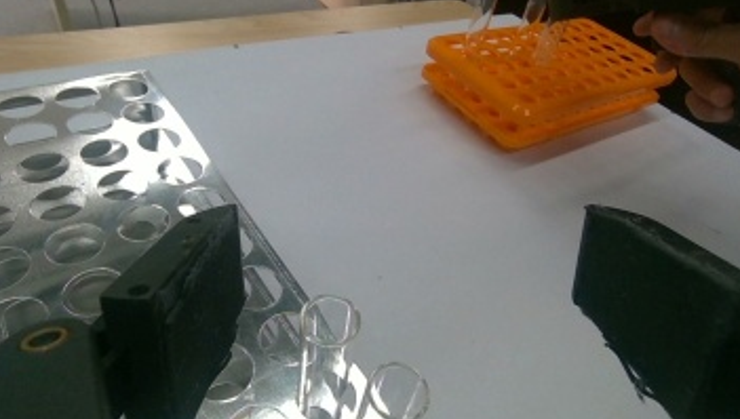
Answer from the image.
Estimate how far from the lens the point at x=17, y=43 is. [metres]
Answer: about 0.400 m
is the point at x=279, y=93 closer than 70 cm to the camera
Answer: yes
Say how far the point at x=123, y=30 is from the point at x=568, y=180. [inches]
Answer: about 17.3 in
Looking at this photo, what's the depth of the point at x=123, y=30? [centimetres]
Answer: about 44.9 cm
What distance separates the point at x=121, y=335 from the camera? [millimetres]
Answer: about 65 mm
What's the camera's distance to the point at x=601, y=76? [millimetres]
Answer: about 420 mm
